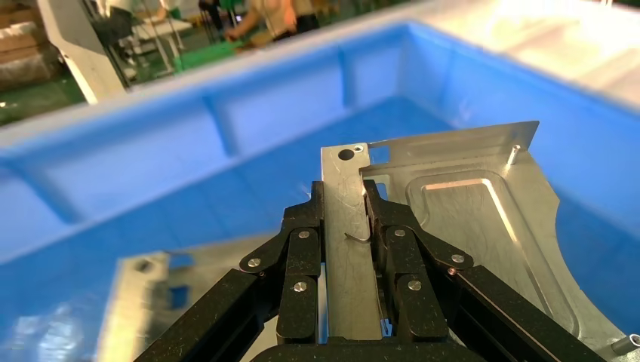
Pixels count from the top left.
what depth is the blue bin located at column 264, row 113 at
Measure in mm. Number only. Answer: 301
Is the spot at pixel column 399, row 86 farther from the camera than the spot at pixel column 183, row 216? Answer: Yes
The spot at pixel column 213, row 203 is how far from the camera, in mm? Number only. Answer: 280
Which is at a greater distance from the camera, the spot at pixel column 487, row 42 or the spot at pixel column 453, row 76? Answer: spot at pixel column 487, row 42
